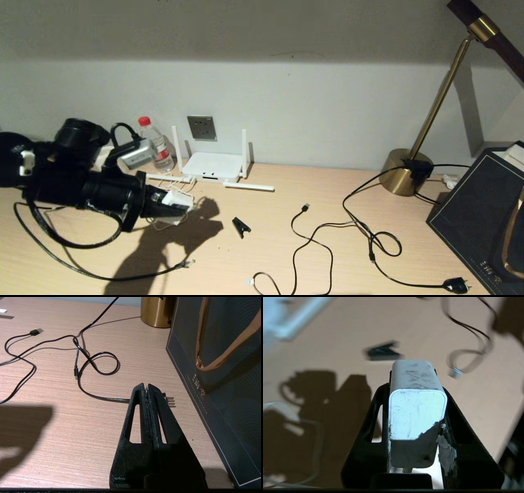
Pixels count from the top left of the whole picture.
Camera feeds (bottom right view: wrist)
**The adapter at (417, 411) — depth? A rough figure will do.**
Roughly 9 cm.

**Tell me the distance from the viewpoint to point (323, 404). A rough figure will do.**
Roughly 30 cm.

**distance from camera to point (500, 451)? A rough figure will do.**
That's 32 cm.

